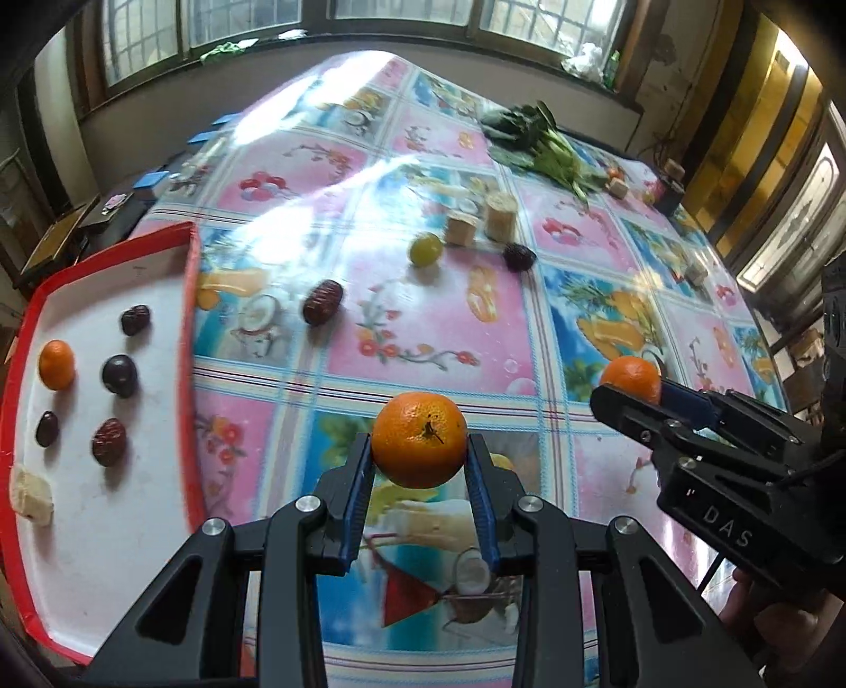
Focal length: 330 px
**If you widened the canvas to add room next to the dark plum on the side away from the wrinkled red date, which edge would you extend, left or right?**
right

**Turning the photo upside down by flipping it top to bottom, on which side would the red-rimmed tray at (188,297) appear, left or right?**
left

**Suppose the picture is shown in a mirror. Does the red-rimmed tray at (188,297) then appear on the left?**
no

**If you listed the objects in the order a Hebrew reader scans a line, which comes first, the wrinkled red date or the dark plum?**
the dark plum

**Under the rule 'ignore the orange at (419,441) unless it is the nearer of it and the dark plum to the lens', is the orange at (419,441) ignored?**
no

